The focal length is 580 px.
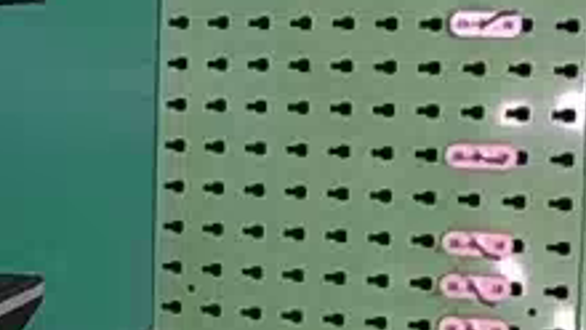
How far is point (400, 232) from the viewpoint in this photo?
0.694 m

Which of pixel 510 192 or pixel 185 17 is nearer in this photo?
pixel 510 192

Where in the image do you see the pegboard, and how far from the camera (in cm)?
[326, 86], 69.6 cm

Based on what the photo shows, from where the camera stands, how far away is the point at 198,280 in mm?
732

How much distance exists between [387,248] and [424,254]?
4.4 cm

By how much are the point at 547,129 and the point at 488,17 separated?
147mm

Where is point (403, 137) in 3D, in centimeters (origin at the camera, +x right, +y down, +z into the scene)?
(13.2, -3.4, 68.7)

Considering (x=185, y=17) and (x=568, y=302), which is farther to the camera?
(x=185, y=17)

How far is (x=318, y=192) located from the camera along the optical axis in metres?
0.705

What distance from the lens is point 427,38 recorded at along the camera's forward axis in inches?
26.63

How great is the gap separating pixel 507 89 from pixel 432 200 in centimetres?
16.2

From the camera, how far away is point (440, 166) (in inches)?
26.89

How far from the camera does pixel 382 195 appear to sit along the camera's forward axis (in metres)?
0.731

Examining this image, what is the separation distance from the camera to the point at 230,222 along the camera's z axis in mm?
722

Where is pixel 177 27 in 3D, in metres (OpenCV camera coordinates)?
(-0.146, -0.173, 0.715)

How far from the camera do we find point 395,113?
0.686 meters

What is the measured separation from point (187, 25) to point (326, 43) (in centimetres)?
18.8
